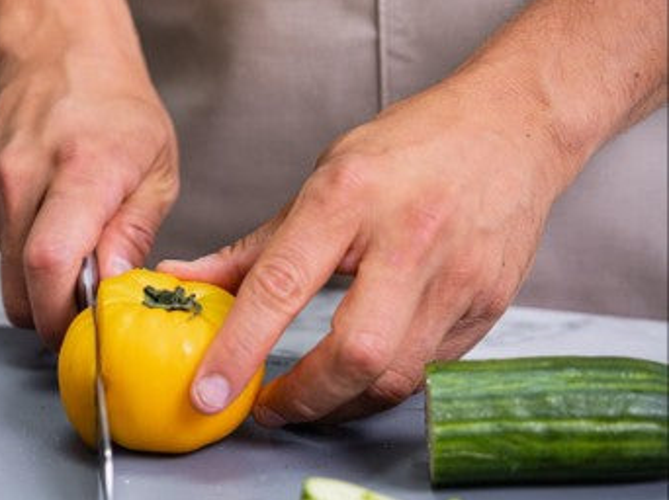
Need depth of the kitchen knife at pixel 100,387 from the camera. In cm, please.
~123.3 centimeters
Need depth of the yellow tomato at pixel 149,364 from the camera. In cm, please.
~124.4 centimeters
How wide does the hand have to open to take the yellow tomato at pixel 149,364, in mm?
~76 millimeters
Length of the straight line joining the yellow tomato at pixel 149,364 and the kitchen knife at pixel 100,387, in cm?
~2.5 centimeters
